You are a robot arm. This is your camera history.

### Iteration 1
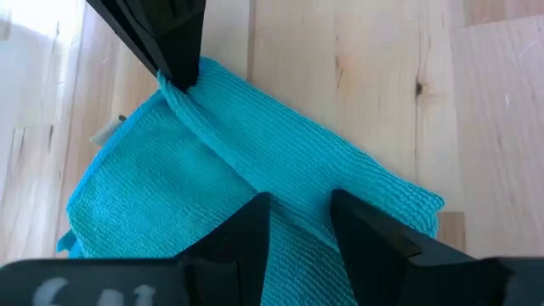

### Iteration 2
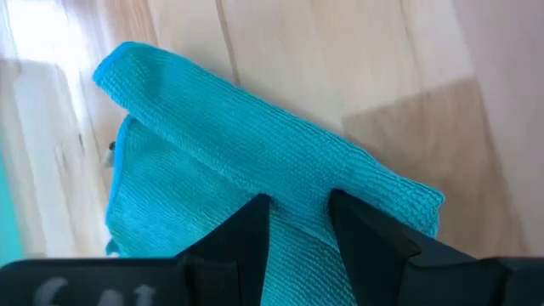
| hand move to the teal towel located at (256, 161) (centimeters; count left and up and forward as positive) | [2, 2, 0] |
